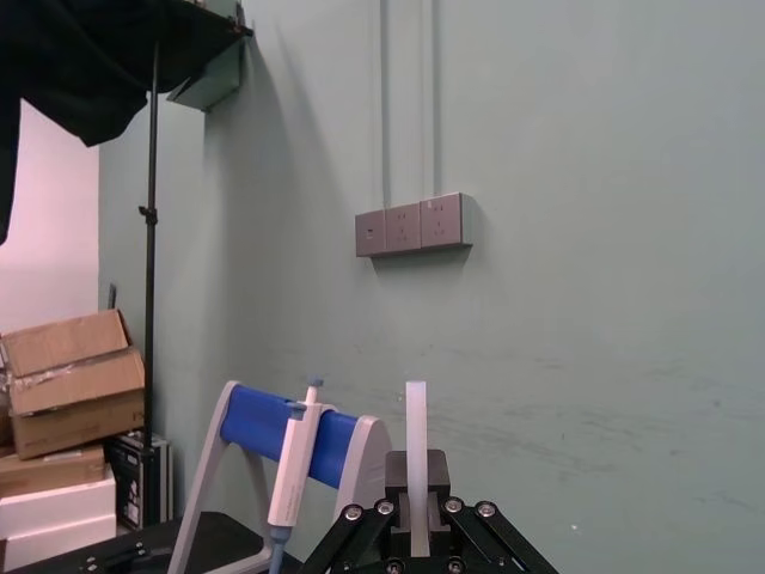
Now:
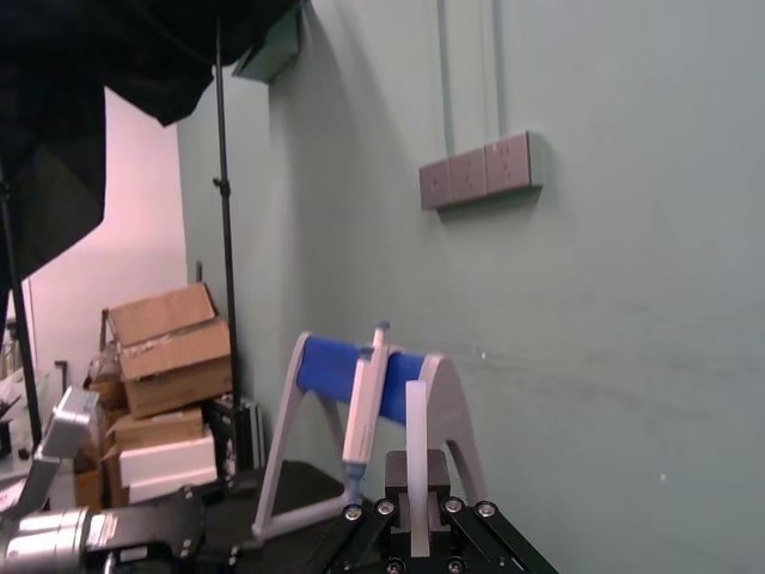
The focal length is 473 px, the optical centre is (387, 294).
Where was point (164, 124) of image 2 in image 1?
[88, 145]
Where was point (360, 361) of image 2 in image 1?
[291, 418]
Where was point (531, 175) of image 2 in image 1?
[462, 234]
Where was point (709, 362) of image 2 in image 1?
[616, 421]
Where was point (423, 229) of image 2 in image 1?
[357, 274]
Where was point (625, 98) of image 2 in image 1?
[549, 173]
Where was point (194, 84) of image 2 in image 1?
[124, 105]
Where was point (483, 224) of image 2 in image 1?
[415, 275]
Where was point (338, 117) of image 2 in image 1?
[277, 155]
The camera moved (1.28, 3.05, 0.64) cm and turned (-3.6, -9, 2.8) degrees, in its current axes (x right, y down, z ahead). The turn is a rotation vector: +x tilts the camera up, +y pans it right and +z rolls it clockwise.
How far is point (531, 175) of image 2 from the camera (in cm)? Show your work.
Match in image 1: (462, 234)
Lens distortion: small
Without the rotation = (462, 234) rotated by (3.6, 9, -2.8) degrees = (538, 195)
Shift in y = 195 - 175 = 20 px
Pixels from centre = 195 - 294 = -99 px
Depth = (focal length * move down - pixels from centre * move ahead) / shift = (473 * 3.05 - (-99) * 0.64) / 20 = (1442.65 - (-63.36)) / 20 = 1506.01 / 20 = 75.3 cm
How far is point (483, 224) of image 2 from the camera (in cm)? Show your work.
Match in image 1: (415, 275)
Lens distortion: small
Without the rotation = (415, 275) rotated by (3.6, 9, -2.8) degrees = (489, 241)
Shift in y = 241 - 224 = 17 px
Pixels from centre = 241 - 294 = -53 px
Depth = (focal length * move down - pixels from centre * move ahead) / shift = (473 * 3.05 - (-53) * 0.64) / 17 = (1442.65 - (-33.92)) / 17 = 1476.57 / 17 = 86.9 cm
